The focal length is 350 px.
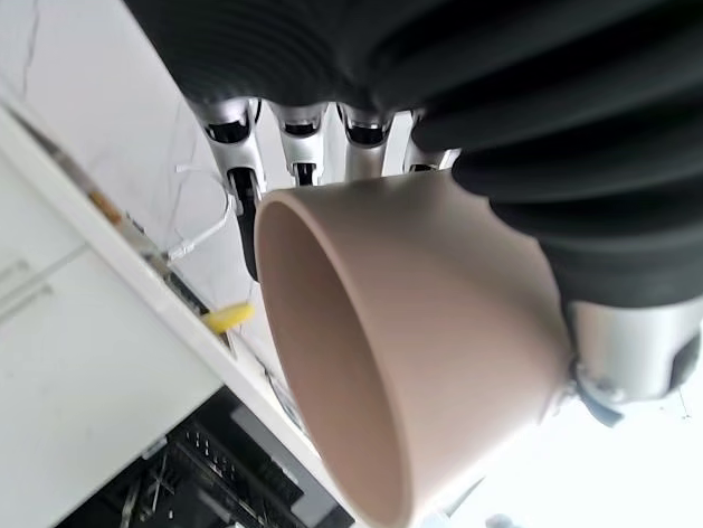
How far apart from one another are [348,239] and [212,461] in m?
0.98

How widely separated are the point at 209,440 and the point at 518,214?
0.97 meters

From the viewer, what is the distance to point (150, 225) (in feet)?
4.13

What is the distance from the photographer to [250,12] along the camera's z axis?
59mm

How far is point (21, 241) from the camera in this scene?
2.322 feet

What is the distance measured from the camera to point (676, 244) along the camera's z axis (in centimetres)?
5.0

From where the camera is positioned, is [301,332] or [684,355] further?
[301,332]

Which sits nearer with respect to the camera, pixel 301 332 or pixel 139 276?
pixel 301 332

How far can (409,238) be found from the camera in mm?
85

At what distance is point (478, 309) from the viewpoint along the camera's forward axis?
0.258ft

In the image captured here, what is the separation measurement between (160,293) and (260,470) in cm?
51.6

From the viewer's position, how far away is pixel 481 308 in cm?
7.9

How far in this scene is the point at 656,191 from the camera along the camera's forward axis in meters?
0.05

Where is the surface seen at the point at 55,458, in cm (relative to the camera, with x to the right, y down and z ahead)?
(-63.6, 41.7, 74.0)

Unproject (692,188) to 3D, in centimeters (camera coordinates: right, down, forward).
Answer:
(4.7, -1.0, 4.8)

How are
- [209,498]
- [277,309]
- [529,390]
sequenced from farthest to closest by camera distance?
[209,498], [277,309], [529,390]

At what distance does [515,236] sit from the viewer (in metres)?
0.09

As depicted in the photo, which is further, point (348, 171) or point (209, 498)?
point (209, 498)

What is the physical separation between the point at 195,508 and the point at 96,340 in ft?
1.33

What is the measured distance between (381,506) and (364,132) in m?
0.13

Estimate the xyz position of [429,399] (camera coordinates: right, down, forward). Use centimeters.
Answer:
(1.5, 2.7, 6.7)

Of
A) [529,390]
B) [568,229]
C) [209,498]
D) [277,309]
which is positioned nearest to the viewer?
[568,229]

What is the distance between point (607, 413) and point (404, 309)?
0.184ft
